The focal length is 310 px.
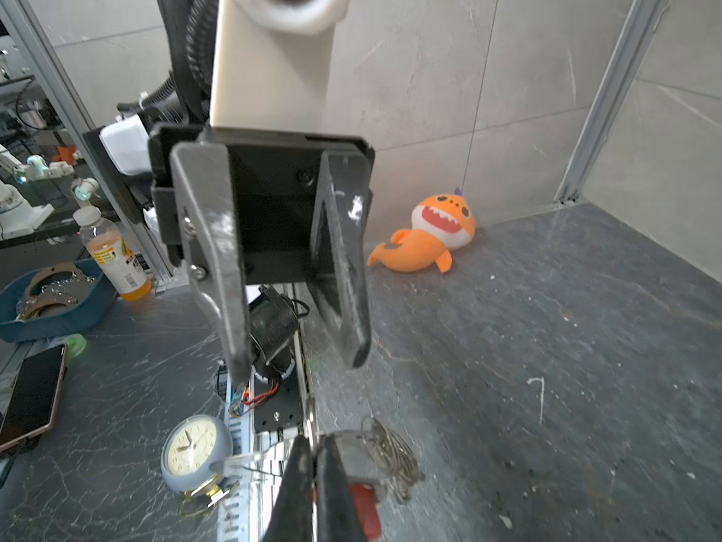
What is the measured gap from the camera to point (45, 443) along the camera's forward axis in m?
0.41

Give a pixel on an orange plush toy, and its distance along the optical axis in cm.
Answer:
(429, 236), 64.4 cm

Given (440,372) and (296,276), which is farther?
(440,372)

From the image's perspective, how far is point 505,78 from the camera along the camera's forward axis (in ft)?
2.19

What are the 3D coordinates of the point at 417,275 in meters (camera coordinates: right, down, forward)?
(0.107, 0.010, 0.653)

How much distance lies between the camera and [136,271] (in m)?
0.60

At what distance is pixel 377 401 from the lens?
1.529 feet

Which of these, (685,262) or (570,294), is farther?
(685,262)

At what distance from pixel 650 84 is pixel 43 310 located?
129.5cm

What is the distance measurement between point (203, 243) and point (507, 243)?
71.7 cm

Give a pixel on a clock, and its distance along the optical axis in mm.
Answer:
(196, 451), 366 mm

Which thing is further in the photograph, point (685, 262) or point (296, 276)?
point (685, 262)

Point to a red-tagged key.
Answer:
(365,509)

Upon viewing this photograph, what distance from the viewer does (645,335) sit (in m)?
0.54

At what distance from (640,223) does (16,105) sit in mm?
1336

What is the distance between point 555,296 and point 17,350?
1.04 m

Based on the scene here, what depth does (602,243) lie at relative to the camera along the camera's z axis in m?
0.70

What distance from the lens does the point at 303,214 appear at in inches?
5.92

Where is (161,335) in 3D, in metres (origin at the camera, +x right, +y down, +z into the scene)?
(-0.387, 0.118, 0.549)

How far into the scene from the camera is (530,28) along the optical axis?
625mm
